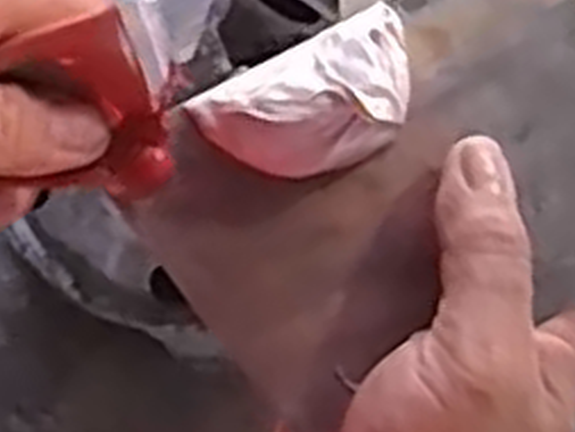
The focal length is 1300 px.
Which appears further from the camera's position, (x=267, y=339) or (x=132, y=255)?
(x=132, y=255)

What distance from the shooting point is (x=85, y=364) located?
1493 millimetres

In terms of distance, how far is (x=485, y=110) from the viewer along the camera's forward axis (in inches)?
14.10

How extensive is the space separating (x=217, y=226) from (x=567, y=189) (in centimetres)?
9.6

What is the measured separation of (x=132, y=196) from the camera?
1.158ft

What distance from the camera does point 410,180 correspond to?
0.354 metres

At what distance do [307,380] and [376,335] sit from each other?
2.2 centimetres

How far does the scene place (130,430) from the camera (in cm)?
144.7

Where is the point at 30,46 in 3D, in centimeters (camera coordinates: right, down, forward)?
(-6.6, -4.3, 33.3)

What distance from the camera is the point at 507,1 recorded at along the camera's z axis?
36.2cm

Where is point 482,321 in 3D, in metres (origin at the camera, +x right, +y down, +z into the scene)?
(0.048, 0.026, 0.320)

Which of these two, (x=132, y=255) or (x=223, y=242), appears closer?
(x=223, y=242)

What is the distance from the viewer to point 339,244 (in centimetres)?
35.1

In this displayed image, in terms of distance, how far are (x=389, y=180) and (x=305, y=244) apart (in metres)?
0.029

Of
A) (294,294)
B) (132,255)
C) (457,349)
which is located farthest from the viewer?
(132,255)

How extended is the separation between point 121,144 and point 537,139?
11.4 cm

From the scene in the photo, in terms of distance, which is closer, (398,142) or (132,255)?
(398,142)

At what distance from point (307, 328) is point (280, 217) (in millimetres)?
31

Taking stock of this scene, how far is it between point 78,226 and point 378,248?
1.042 meters

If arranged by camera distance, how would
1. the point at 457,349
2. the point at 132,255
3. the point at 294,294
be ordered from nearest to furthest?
the point at 457,349 < the point at 294,294 < the point at 132,255

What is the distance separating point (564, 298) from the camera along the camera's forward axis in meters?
0.350

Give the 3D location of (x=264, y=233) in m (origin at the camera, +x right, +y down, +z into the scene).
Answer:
(-0.006, 0.005, 0.351)

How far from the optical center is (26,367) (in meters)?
1.516
